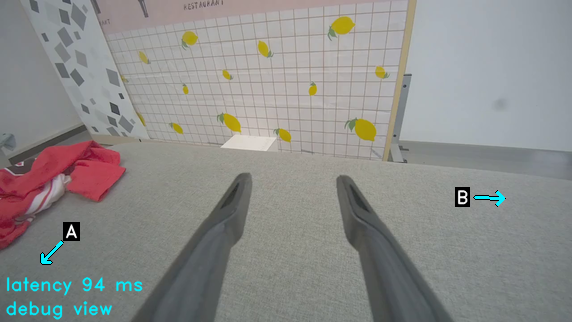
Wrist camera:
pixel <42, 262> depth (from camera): 25.0 cm
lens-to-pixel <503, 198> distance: 28.8 cm
